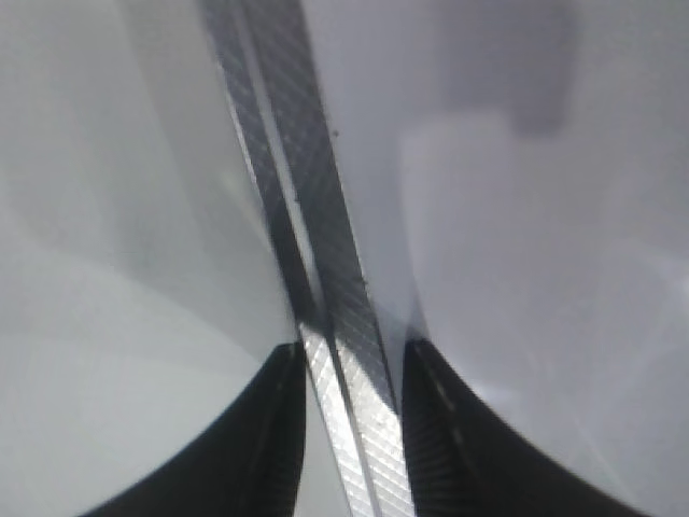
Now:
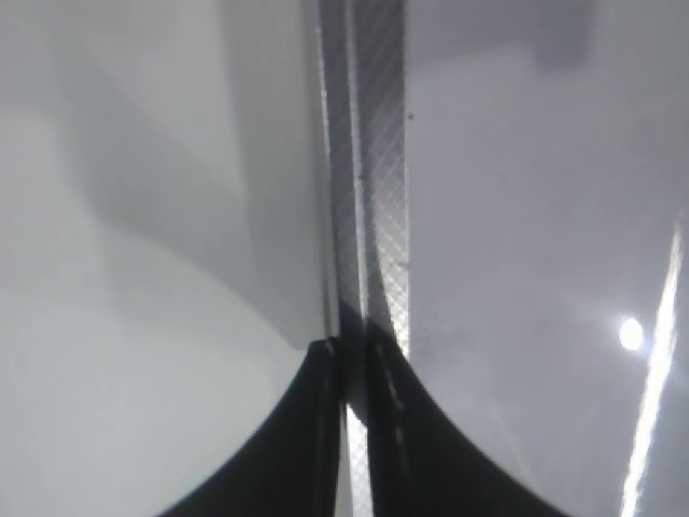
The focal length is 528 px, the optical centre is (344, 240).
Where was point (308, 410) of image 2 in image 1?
on the gripper
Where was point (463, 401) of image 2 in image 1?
hidden
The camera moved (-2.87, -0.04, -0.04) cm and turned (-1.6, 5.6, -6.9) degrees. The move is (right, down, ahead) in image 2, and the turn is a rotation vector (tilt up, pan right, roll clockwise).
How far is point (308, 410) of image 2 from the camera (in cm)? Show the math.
In image 1: it moves with the camera, so can't triangulate
Depth by eye ≈ 8.7 cm
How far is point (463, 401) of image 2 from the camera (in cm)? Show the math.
In image 1: hidden, so can't triangulate
Depth by eye ≈ 17.6 cm
